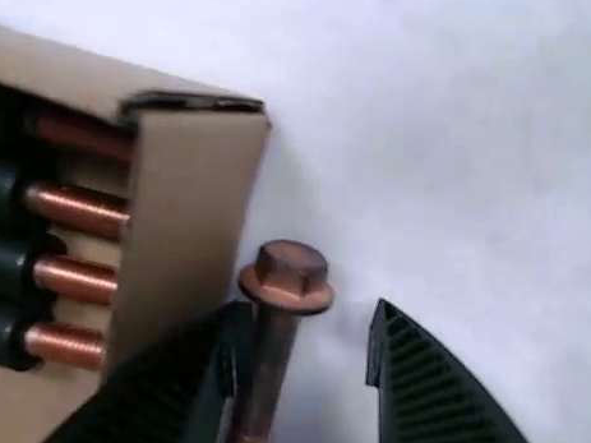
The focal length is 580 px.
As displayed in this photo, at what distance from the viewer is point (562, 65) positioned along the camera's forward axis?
4.55 inches

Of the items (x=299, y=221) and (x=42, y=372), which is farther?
(x=42, y=372)

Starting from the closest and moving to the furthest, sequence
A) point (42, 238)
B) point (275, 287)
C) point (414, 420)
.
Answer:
point (414, 420) < point (275, 287) < point (42, 238)

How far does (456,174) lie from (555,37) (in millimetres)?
32

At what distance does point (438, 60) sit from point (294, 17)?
0.109ft

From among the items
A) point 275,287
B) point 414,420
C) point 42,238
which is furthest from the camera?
point 42,238

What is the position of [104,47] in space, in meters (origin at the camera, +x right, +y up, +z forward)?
(-0.048, 0.043, 0.145)

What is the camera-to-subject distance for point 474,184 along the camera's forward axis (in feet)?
0.406

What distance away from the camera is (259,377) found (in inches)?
4.96

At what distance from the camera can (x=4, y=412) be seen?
17.2 centimetres

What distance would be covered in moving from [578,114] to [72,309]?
13.2cm

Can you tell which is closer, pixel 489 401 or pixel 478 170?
pixel 489 401

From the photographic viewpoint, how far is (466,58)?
0.396ft

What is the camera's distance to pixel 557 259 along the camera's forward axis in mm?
121

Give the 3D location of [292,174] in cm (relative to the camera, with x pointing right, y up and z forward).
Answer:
(-0.1, 1.1, 13.5)

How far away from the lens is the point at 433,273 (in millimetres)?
129

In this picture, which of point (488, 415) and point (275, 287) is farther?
point (275, 287)

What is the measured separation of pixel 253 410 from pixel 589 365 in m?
0.073

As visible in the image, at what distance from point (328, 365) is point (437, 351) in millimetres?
36

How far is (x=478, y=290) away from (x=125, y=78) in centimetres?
8.5

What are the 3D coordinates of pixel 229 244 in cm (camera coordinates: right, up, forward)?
(-1.6, -0.5, 13.5)

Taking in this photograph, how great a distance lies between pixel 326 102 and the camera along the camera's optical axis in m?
0.131

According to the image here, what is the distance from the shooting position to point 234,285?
145 mm
